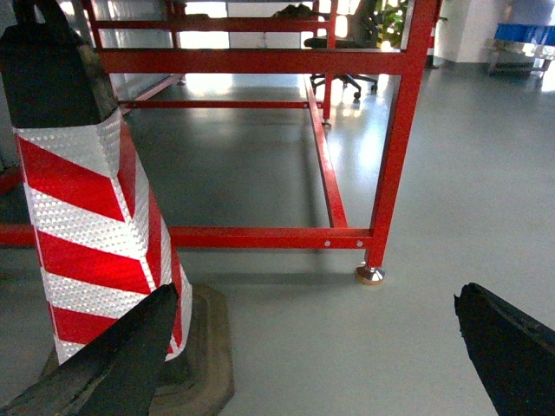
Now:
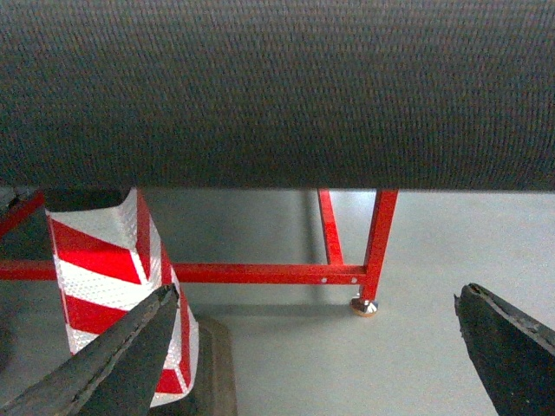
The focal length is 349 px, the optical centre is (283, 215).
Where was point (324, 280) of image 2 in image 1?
[328, 244]
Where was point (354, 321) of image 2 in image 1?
[359, 290]
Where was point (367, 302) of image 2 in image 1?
[373, 270]
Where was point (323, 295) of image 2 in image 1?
[326, 261]
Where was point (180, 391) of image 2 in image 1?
[171, 351]
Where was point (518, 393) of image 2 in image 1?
on the gripper
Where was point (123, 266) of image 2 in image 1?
[104, 198]
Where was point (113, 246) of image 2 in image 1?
[91, 173]
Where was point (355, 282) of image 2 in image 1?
[360, 245]
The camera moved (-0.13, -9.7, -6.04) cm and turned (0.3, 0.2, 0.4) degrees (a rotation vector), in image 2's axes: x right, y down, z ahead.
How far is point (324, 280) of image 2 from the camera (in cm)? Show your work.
Same point in image 1: (328, 244)
Lens distortion: small
Corrected for the turn = (328, 244) rotated by (-0.3, -0.2, -0.4) degrees = (327, 246)
Disparity in y = 246 - 280 = -34 px
Pixels from centre = 246 - 215 = 31 px
Depth = (focal length × move down - pixels from centre × move ahead) / disparity = (349 × (-9.7) - 31 × (-6.04)) / (-34) = (-3385.3 - (-187.24)) / (-34) = -3198.06 / (-34) = 94.1 cm
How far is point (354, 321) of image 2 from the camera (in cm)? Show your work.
Same point in image 1: (359, 290)
Lens distortion: small
Corrected for the turn = (359, 290) rotated by (-0.3, -0.2, -0.4) degrees = (358, 291)
Disparity in y = 291 - 321 = -30 px
Pixels from centre = 291 - 215 = 76 px
Depth = (focal length × move down - pixels from centre × move ahead) / disparity = (349 × (-9.7) - 76 × (-6.04)) / (-30) = (-3385.3 - (-459.04)) / (-30) = -2926.26 / (-30) = 97.5 cm
